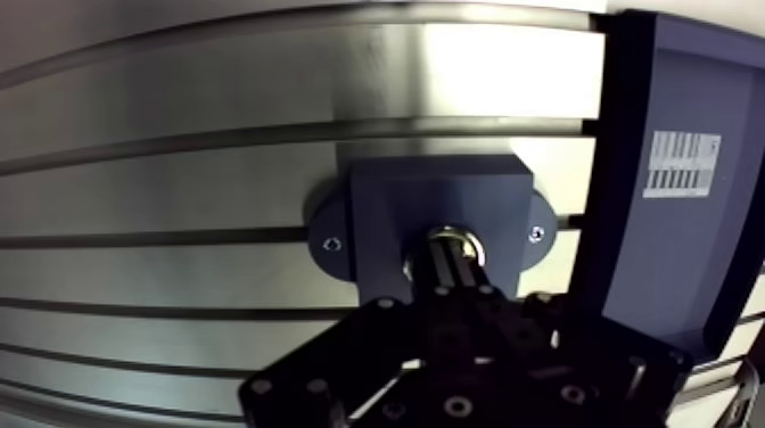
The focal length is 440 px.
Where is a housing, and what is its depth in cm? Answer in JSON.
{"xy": [438, 194], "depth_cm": 17.2}
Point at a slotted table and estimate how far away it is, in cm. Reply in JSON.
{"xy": [228, 171], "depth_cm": 19.3}
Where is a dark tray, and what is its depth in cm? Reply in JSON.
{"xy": [683, 262], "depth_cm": 21.1}
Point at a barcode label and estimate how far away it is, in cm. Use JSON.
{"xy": [681, 165], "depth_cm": 18.3}
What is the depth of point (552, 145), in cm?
18.7
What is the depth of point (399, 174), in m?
0.172
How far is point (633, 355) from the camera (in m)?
0.099
